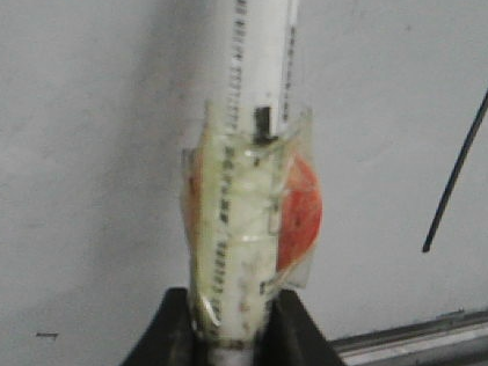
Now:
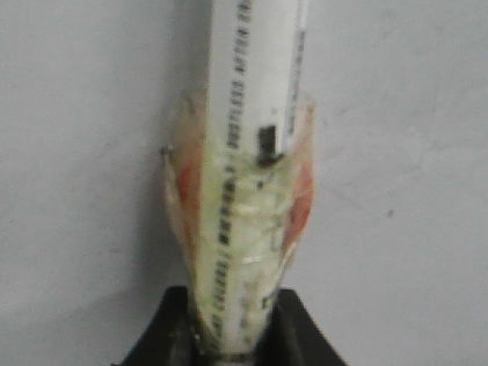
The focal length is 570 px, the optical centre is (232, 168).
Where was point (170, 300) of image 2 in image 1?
on the gripper
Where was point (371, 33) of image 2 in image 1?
hidden
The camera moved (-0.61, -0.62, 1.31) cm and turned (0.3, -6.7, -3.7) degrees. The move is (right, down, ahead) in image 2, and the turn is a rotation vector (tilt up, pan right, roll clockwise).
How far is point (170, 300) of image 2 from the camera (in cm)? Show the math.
Match in image 1: it moves with the camera, so can't triangulate
Depth by eye ≈ 10.5 cm
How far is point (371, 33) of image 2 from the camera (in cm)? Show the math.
Match in image 1: hidden, so can't triangulate
Depth by eye ≈ 9.8 cm
